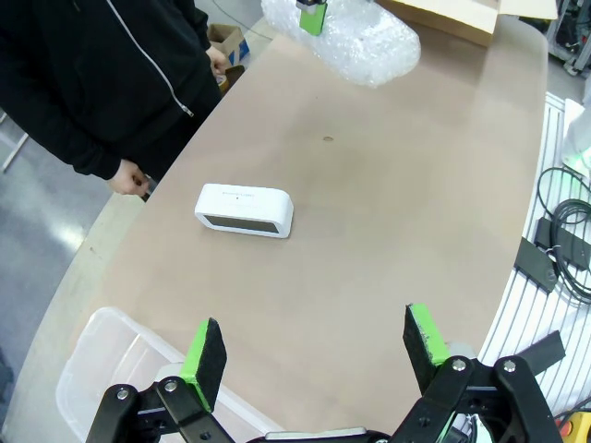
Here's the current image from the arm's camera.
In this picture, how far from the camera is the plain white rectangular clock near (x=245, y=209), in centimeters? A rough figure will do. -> 45
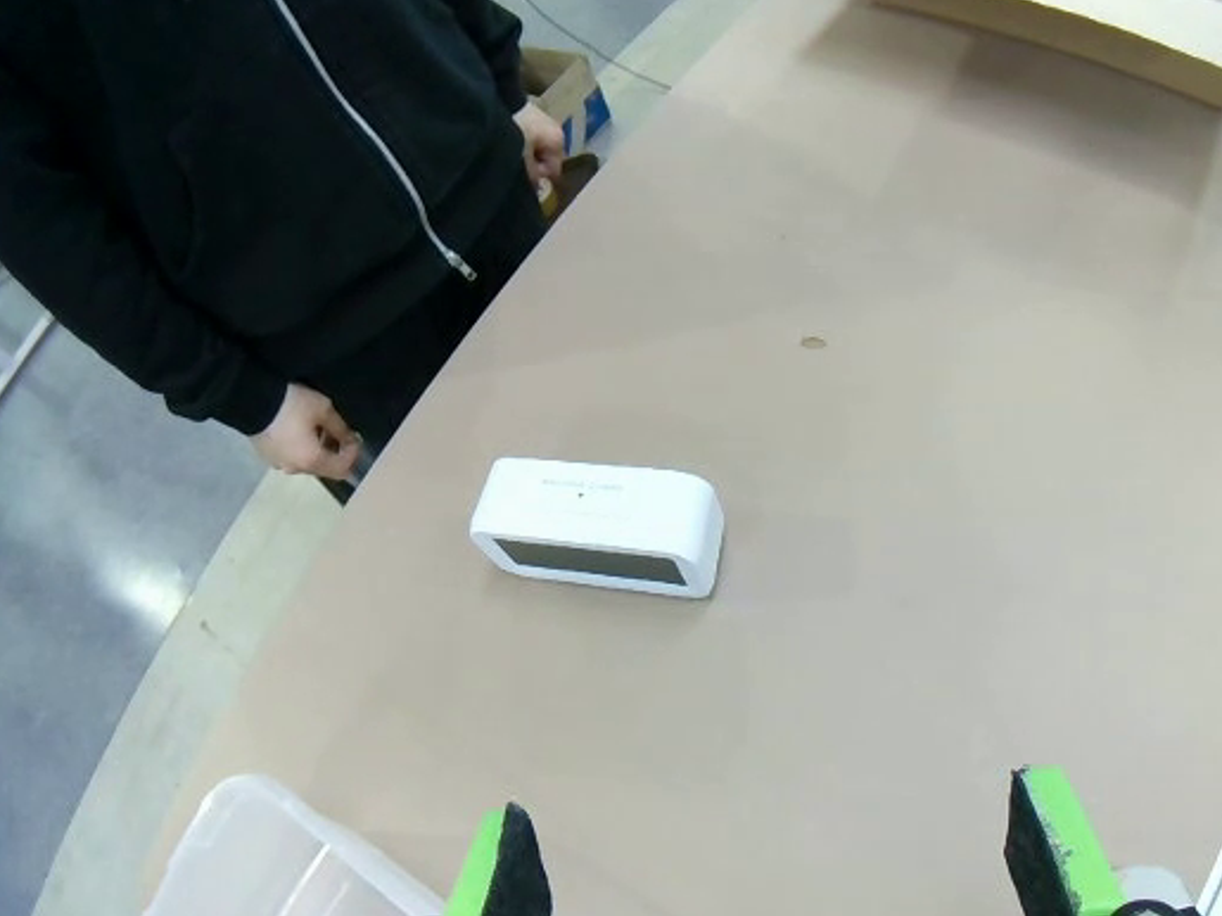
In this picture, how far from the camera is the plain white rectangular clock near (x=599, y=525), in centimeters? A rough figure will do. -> 45
